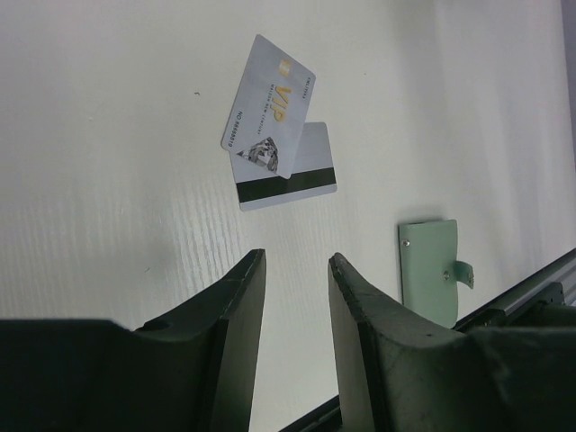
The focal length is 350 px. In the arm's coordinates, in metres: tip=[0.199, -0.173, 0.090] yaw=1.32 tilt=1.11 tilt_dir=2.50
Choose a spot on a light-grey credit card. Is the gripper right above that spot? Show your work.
Light-grey credit card: pixel (266, 119)
Where the gripper would land: (217, 258)
Offset right in the image: about 0.032 m
Offset up in the image: about 0.093 m
Image right, in the arm's axes = (cos(yaw), sin(yaw)) = (cos(1.32), sin(1.32)) = (0.248, 0.969)
Image up, in the arm's axes = (-sin(yaw), cos(yaw)) = (-0.969, 0.248)
Move = offset right * image right + offset up * image up = 0.032 * (0.248, 0.969) + 0.093 * (-0.969, 0.248) = (-0.082, 0.054) m
Goal = tip + move = (0.199, -0.173) + (-0.082, 0.054) = (0.117, -0.119) m
Distance to move = sqrt((-0.082)^2 + 0.054^2) = 0.098 m
Lined up (within 0.02 m)? 0.098 >= 0.02, so no
